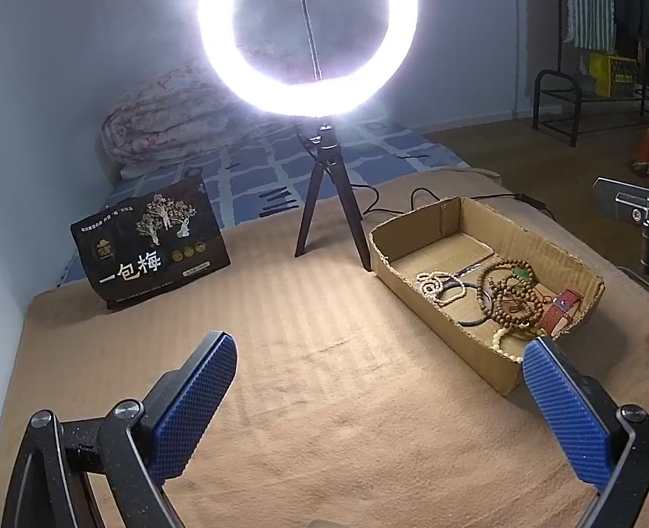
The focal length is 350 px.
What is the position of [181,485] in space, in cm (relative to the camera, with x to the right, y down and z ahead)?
(-14.9, 21.8, 27.6)

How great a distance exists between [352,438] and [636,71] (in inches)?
99.88

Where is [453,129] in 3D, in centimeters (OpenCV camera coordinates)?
(72.6, -77.4, 181.6)

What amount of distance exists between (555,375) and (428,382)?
266 mm

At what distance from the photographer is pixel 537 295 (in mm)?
369

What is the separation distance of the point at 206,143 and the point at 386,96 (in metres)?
1.020

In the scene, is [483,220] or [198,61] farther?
[198,61]

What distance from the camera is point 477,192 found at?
60.4cm

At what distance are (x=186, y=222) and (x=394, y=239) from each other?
306 millimetres

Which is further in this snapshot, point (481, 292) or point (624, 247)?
point (624, 247)

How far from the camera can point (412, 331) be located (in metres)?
0.383

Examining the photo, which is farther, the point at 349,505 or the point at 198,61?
the point at 198,61

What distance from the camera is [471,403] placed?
29.8 cm

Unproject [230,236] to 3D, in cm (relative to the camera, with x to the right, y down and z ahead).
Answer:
(-17.1, -4.8, 61.8)

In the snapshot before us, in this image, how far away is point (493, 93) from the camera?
1738 millimetres

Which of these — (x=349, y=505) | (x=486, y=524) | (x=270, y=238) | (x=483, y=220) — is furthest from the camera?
(x=270, y=238)

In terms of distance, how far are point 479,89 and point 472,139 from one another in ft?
1.203

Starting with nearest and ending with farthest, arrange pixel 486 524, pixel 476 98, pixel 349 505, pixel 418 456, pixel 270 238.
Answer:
pixel 486 524, pixel 349 505, pixel 418 456, pixel 270 238, pixel 476 98

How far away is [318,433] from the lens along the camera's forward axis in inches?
12.13

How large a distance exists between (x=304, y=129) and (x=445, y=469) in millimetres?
1065

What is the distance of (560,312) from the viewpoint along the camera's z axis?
0.286 m

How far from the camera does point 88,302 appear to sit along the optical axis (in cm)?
52.7

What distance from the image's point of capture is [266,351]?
401 mm
